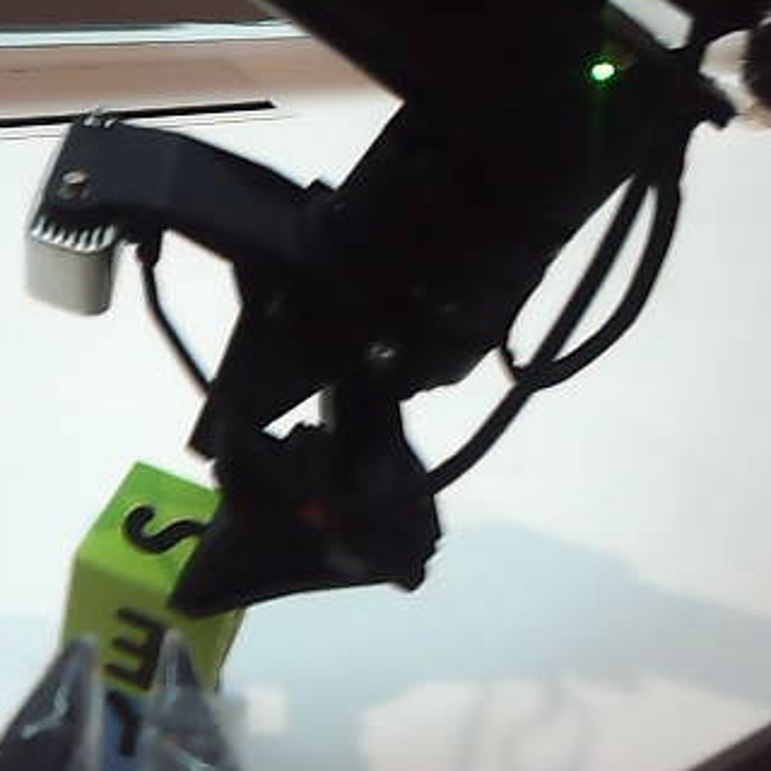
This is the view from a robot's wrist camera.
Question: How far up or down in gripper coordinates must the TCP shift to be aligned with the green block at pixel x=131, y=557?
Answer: 18.0 centimeters down

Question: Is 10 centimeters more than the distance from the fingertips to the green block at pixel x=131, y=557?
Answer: no

